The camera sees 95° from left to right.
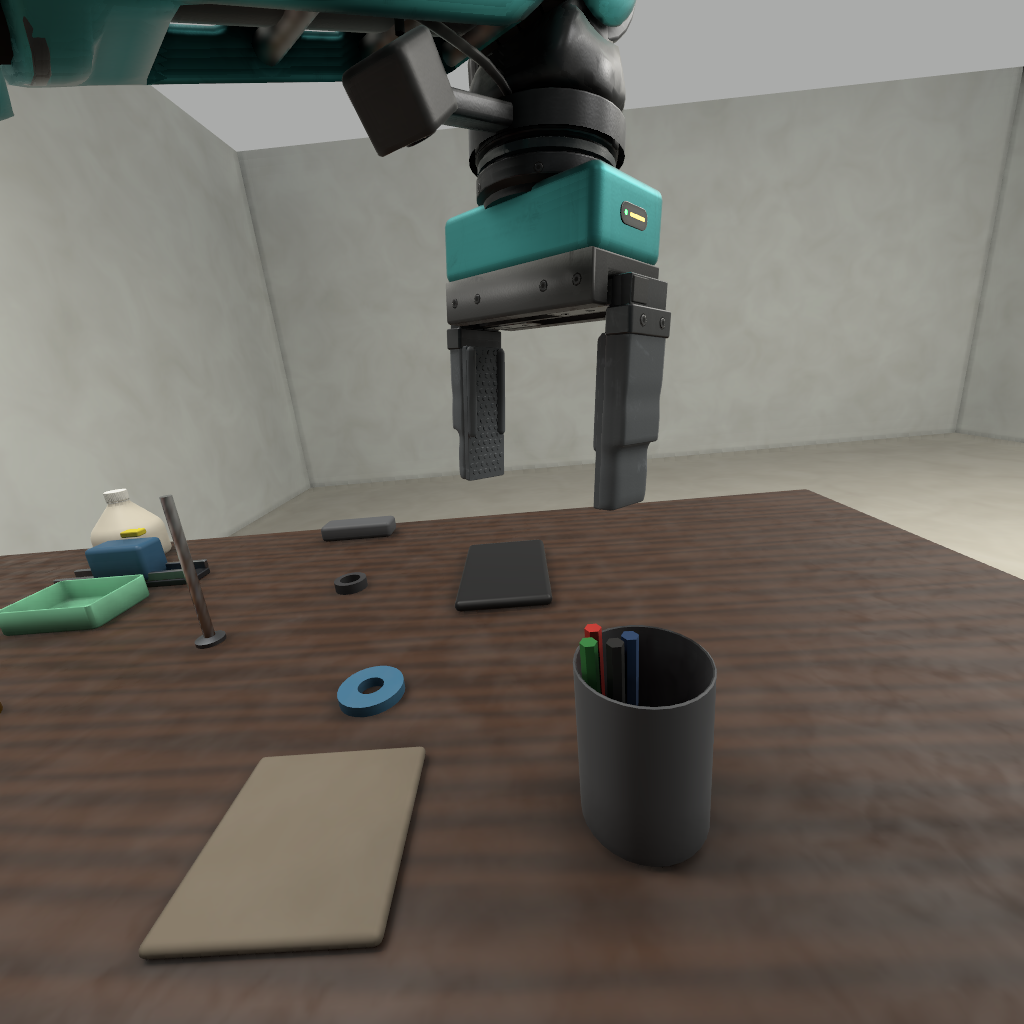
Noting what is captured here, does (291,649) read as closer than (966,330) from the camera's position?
Yes

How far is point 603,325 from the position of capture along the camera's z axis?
175.68 inches

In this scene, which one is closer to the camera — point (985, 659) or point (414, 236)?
point (985, 659)

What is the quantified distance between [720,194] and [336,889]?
5.27 meters

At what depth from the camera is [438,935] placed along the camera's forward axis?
0.809 feet

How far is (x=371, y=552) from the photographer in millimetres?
803

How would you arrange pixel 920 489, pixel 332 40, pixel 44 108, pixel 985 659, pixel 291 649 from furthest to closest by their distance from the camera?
1. pixel 920 489
2. pixel 44 108
3. pixel 291 649
4. pixel 985 659
5. pixel 332 40

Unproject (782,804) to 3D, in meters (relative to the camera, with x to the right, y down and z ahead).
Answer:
(0.172, 0.186, 0.299)

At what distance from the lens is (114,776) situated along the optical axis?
371 millimetres

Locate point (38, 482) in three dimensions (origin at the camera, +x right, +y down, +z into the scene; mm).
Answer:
(-2190, -136, 2177)

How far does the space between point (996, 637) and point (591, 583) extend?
15.42 inches

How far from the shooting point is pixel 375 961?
0.24 metres

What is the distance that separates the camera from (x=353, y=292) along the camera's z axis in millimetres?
4389

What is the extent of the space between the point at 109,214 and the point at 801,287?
5266 millimetres

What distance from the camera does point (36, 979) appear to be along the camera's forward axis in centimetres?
24.3

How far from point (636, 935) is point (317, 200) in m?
5.24

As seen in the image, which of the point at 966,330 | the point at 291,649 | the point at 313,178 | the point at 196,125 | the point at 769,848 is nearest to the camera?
the point at 769,848

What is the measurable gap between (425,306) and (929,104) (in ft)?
15.03

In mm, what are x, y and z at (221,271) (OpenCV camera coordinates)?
(-2288, -1894, 3708)

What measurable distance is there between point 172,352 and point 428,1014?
151.48 inches

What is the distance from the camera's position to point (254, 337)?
13.466ft

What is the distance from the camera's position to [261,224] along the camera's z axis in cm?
422.8
